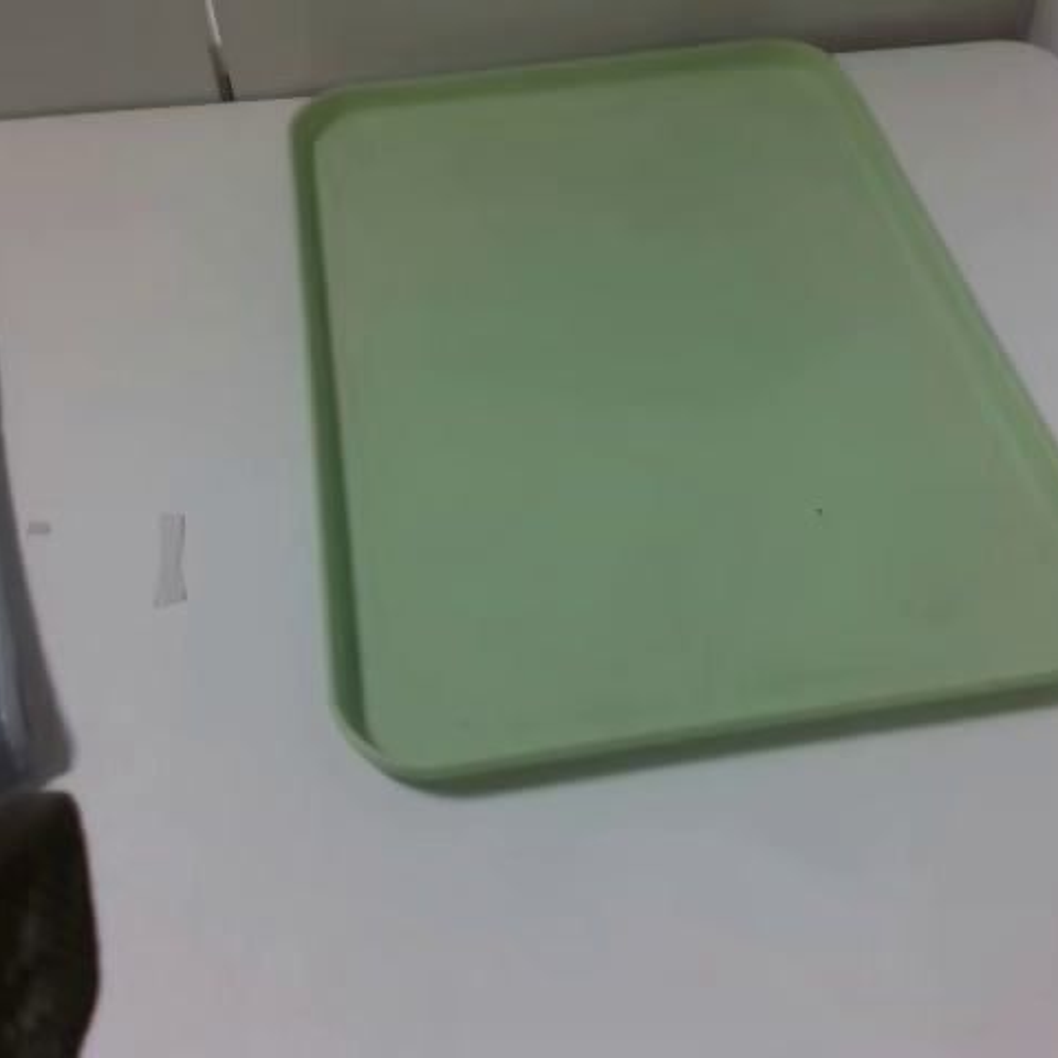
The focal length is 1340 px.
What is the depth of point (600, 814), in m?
0.400
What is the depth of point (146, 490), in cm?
47.9
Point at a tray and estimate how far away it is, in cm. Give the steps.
Position in the image: (686, 457)
Endpoints: (318, 446), (995, 339)
Apparent size = √((995 - 318)² + (446 - 339)²) = 685 px
True size ≈ 25.5 cm
Depth = focal length · true size / apparent size = 1340 · 25.5 / 685 = 49.9 cm
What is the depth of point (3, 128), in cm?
60.5
